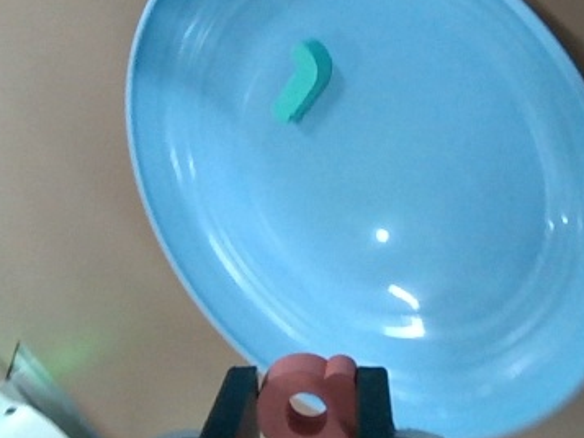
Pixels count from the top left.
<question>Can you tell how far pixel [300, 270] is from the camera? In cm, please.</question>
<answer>27.1 cm</answer>
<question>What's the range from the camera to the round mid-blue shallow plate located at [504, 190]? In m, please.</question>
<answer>0.199 m</answer>
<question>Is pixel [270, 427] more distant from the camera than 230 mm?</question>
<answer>no</answer>
